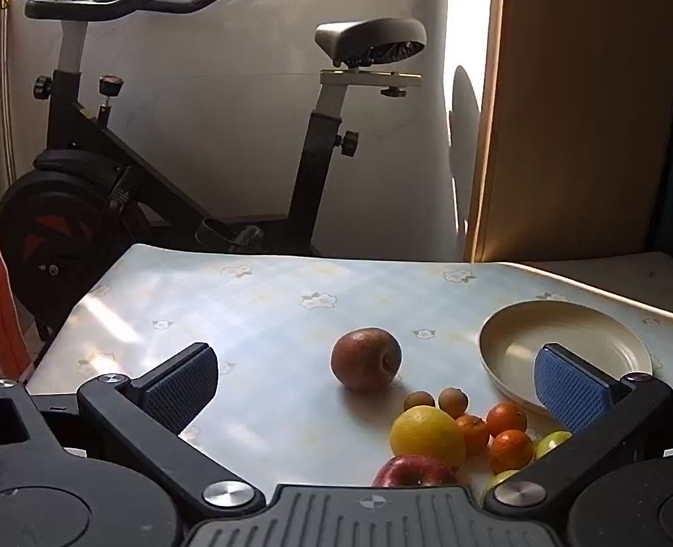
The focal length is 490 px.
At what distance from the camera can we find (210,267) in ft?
2.194

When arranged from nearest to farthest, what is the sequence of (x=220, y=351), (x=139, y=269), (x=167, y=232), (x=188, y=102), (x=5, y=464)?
(x=5, y=464)
(x=220, y=351)
(x=139, y=269)
(x=167, y=232)
(x=188, y=102)

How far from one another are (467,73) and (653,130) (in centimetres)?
31.6

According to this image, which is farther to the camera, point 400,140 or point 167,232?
point 400,140

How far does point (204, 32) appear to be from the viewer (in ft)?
3.560

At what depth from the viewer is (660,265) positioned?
0.649 m

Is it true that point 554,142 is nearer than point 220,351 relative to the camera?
No

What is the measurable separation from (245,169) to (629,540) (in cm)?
126.7

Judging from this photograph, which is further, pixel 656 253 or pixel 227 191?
pixel 227 191

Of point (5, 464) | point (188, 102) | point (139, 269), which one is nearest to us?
point (5, 464)

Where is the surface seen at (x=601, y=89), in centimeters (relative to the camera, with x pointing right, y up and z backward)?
(36.9, 25.4, -58.1)

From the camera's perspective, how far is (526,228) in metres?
0.690

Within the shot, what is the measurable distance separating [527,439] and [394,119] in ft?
3.225

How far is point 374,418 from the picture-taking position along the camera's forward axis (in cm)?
42.3

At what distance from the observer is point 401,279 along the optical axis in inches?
25.01

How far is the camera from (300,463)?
14.84 inches

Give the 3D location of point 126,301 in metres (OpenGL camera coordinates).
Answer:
(-0.265, -0.039, -0.581)

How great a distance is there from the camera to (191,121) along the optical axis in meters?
1.194

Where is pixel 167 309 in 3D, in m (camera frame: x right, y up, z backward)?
(-0.203, -0.045, -0.569)

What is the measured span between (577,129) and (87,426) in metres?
0.692

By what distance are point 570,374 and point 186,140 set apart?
1249 millimetres

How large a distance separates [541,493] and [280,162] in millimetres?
1231

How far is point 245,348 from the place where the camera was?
51.0cm
